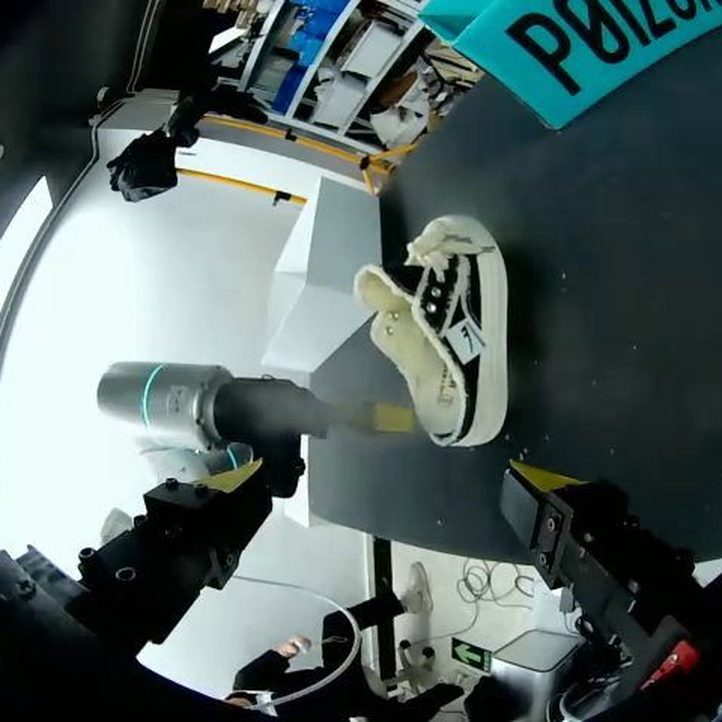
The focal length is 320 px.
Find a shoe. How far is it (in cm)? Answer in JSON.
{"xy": [438, 304], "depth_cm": 27.2}
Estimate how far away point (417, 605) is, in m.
1.293
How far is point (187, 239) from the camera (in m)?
1.510
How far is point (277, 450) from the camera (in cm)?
26.4
